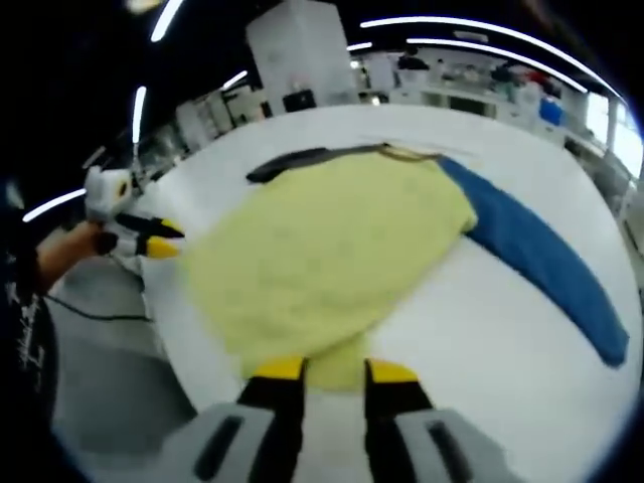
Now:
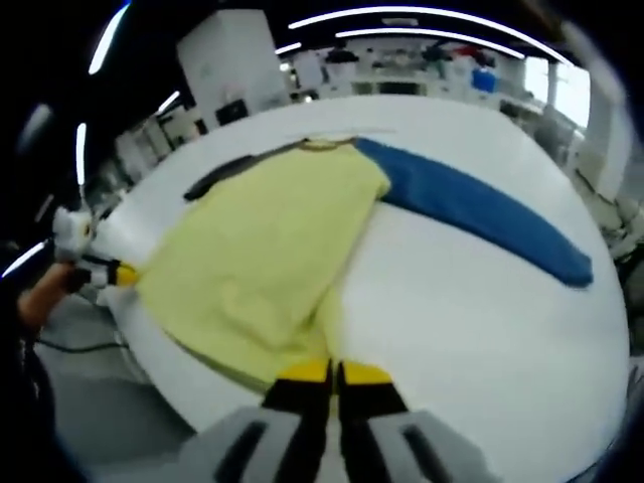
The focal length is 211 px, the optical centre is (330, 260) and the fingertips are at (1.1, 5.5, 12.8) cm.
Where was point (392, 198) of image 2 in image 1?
[476, 235]
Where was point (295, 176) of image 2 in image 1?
[375, 185]
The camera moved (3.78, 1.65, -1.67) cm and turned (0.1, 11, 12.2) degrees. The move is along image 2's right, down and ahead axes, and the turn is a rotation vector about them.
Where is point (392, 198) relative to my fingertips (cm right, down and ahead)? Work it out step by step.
Same point in image 1: (476, 235)
Lens distortion: too large to triangulate
Depth by eye ≈ 23.4 cm
Right of the camera ≈ 7.2 cm
Down from the camera ≈ -7.4 cm
From the fingertips = (right, down, depth) − fingertips = (7.2, -7.4, 23.4) − (1.1, 5.5, 12.8) = (6.1, -12.9, 10.6) cm
Between the fingers? no
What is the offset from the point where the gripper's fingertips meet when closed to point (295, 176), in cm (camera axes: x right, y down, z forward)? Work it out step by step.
Same point in image 1: (375, 185)
Lens distortion: too large to triangulate
Depth by eye ≈ 29.2 cm
Right of the camera ≈ -5.2 cm
Down from the camera ≈ -12.5 cm
From the fingertips = (right, down, depth) − fingertips = (-5.2, -12.5, 29.2) − (1.1, 5.5, 12.8) = (-6.3, -18.0, 16.4) cm
Between the fingers? no
